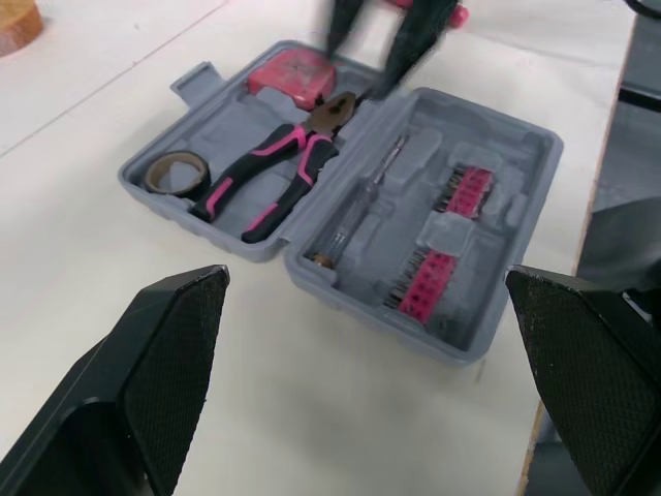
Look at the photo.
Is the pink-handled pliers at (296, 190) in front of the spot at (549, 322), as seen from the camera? no
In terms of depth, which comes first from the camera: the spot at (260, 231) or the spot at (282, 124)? spot at (260, 231)
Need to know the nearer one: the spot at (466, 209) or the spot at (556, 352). spot at (556, 352)
